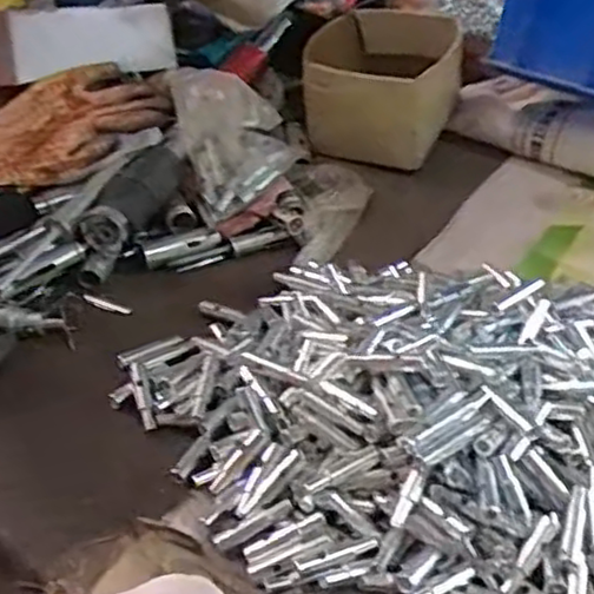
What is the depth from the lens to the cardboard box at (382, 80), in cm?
85.9
